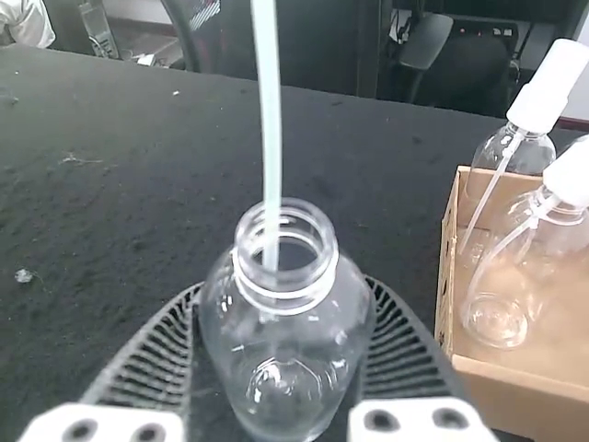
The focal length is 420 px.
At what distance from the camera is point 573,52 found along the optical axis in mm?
197

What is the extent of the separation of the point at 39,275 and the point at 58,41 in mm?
1187

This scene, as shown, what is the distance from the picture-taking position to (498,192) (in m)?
0.253

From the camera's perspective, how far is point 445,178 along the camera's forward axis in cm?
32.8

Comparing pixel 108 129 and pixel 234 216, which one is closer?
pixel 234 216

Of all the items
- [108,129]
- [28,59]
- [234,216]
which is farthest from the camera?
[28,59]

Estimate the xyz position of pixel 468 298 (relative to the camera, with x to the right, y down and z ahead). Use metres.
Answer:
(0.108, 0.050, 0.253)

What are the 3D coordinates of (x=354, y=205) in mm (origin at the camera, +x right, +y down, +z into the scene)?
(49, -8, 314)

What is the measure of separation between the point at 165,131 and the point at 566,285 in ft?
1.124

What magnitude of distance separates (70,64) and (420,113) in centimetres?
41.5

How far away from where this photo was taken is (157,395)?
0.292 ft

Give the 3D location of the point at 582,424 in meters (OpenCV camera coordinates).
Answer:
(0.126, 0.089, 0.177)

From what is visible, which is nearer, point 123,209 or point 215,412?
point 215,412

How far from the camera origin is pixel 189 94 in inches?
17.32

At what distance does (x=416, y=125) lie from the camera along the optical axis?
377mm

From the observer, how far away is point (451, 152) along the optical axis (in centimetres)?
34.9

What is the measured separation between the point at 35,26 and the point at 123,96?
3.017 ft

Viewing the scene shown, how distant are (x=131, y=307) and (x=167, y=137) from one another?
180 millimetres

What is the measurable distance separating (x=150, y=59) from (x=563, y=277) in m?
1.657

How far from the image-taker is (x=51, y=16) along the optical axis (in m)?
1.174

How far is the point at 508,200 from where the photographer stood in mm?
256

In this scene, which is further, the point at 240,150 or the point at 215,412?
the point at 240,150

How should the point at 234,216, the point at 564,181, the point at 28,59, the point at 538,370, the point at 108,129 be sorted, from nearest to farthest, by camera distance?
the point at 564,181, the point at 538,370, the point at 234,216, the point at 108,129, the point at 28,59
